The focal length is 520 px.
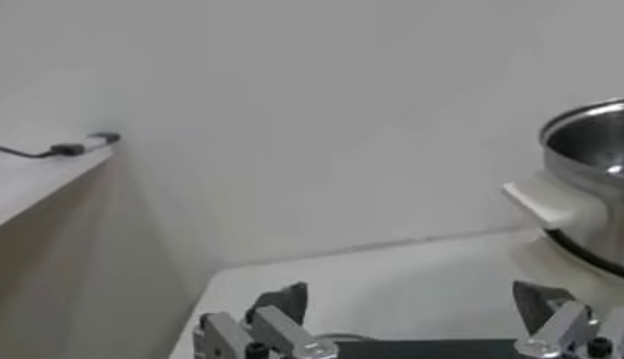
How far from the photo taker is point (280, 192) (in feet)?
2.533

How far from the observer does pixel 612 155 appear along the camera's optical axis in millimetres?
488

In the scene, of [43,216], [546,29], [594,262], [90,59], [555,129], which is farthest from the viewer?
[43,216]

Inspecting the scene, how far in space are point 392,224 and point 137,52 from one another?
0.426 meters

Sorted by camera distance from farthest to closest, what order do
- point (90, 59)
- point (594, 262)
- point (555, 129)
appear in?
point (90, 59) → point (555, 129) → point (594, 262)

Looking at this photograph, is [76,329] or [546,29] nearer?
[546,29]

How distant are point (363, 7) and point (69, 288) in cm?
61.2

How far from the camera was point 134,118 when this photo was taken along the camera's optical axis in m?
0.756

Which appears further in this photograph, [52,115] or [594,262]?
[52,115]

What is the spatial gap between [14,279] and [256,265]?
0.370 m

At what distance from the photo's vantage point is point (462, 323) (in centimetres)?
56.3

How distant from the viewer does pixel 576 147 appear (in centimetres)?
47.2

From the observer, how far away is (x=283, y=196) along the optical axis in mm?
773

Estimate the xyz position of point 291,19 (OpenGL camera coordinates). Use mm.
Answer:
(-25, 211, -693)

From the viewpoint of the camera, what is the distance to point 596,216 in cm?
33.0

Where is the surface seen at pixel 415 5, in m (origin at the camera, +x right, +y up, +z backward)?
(0.138, 0.230, -0.673)

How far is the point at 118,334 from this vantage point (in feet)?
2.844

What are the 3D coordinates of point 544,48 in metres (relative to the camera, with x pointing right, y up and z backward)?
(0.320, 0.180, -0.675)

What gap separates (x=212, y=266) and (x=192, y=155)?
17.7cm

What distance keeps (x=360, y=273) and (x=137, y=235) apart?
0.341 m

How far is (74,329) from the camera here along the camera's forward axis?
0.869 metres

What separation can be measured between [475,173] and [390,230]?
0.152 meters

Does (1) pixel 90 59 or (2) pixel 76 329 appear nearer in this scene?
(1) pixel 90 59
